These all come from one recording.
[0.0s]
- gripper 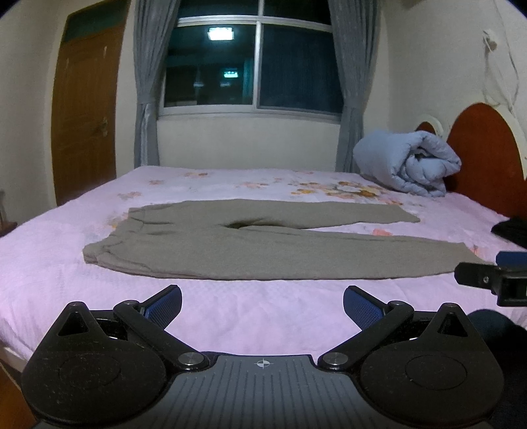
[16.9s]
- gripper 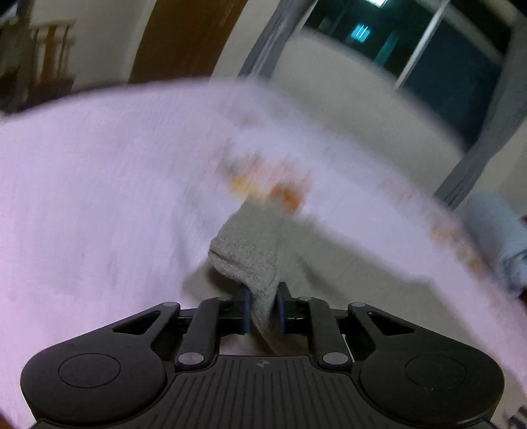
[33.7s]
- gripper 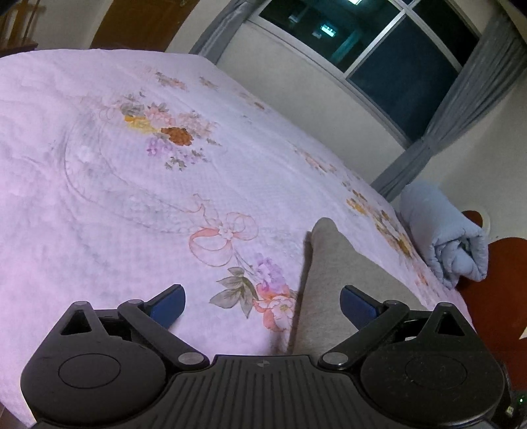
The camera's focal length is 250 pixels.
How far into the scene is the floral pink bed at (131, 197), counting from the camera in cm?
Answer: approximately 22 cm
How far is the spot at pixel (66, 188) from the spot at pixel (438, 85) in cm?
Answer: approximately 225 cm
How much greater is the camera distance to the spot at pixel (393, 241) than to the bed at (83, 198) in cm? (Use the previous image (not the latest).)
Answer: approximately 24 cm
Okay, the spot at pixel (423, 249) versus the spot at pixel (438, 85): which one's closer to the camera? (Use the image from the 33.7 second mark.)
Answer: the spot at pixel (423, 249)
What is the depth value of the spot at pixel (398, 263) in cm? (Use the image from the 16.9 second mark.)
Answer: approximately 37 cm
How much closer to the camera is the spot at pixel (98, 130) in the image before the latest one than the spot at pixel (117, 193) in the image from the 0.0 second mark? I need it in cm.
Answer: 56 cm
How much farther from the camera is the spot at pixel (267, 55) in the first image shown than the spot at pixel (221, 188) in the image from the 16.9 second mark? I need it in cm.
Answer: 142 cm
